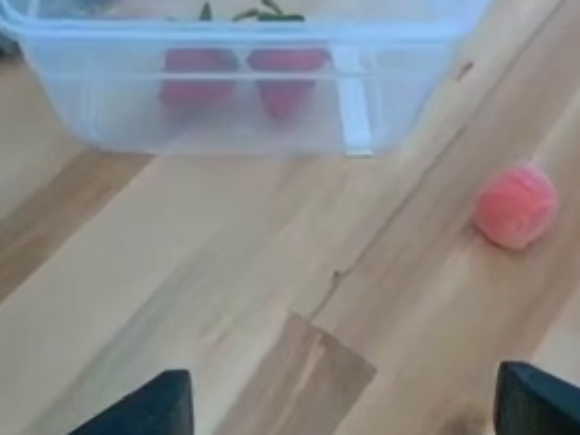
The physical width of the matte pink round toy fruit located at (518, 201) comes out to 3.3 cm.
The depth at the matte pink round toy fruit located at (518, 201) is 27.9 cm.
